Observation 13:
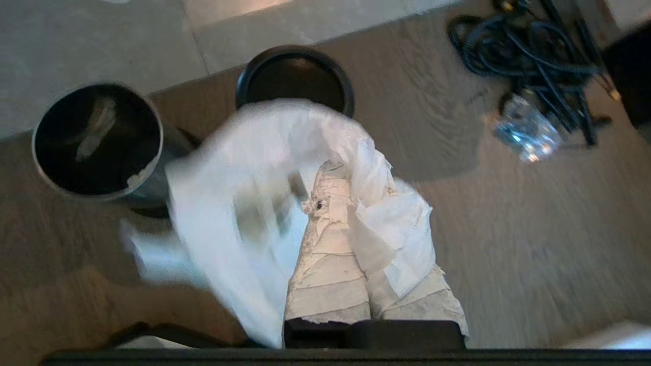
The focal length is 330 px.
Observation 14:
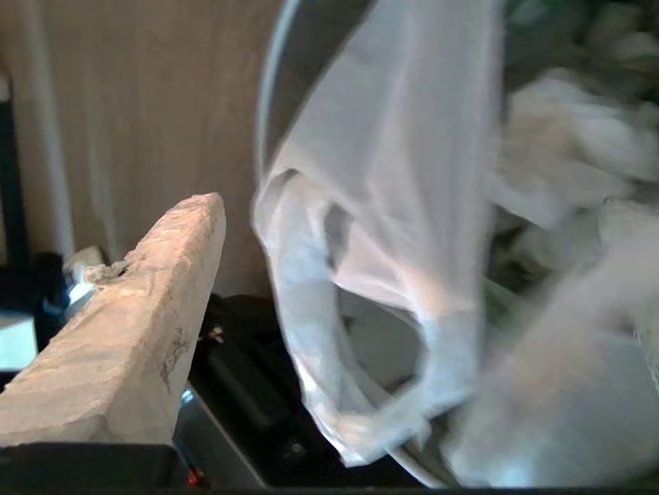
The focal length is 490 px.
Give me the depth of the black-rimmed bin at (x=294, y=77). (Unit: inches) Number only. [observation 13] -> 24.2
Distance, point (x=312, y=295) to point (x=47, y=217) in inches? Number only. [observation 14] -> 70.8
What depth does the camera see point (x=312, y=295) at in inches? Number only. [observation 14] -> 7.5
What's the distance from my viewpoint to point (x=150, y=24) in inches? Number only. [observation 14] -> 34.3
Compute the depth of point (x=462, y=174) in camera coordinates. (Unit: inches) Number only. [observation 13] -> 37.5
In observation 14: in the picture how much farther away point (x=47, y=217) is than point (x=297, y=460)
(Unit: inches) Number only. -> 51.5
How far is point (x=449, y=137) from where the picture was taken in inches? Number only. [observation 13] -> 38.0
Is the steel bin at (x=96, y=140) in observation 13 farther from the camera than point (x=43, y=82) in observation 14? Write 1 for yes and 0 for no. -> 0
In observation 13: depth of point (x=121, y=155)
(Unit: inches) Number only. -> 29.5
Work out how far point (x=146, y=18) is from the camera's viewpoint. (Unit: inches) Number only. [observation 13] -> 35.2
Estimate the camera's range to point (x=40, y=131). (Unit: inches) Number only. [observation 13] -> 20.3
